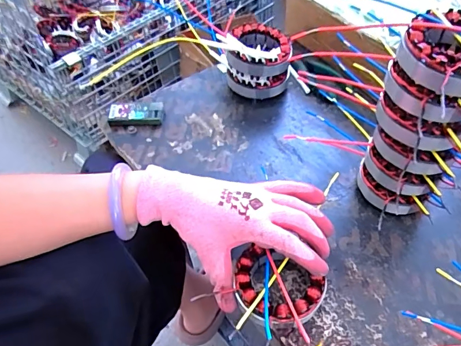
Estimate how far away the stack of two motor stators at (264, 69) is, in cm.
54.6
